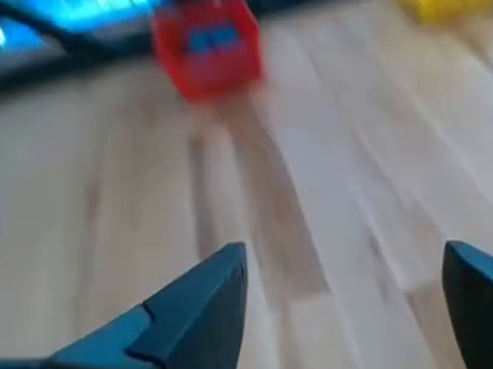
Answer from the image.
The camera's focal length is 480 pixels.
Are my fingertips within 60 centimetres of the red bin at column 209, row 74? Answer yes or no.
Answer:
Yes
